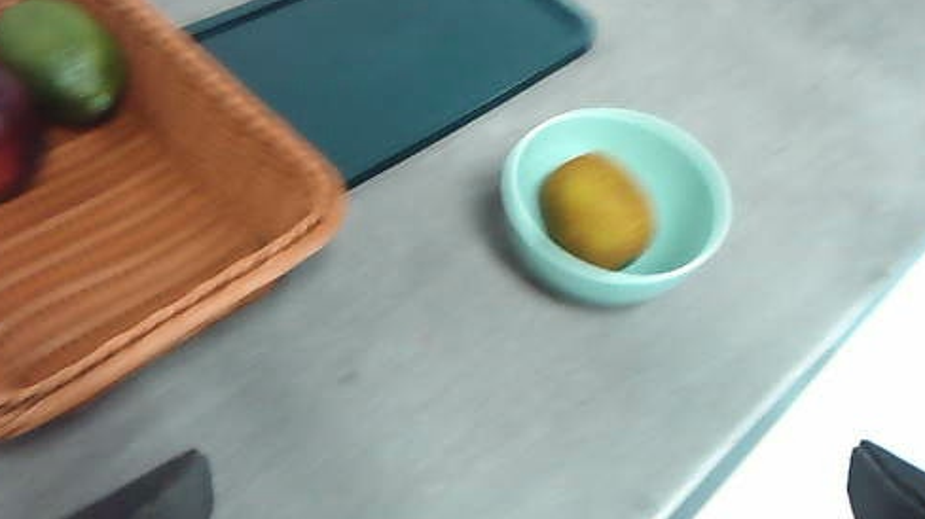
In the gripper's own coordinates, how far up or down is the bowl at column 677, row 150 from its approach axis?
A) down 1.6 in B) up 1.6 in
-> A
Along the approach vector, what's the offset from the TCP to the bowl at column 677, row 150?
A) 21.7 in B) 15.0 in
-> B
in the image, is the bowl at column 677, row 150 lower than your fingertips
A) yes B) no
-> B
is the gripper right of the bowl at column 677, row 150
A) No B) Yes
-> A
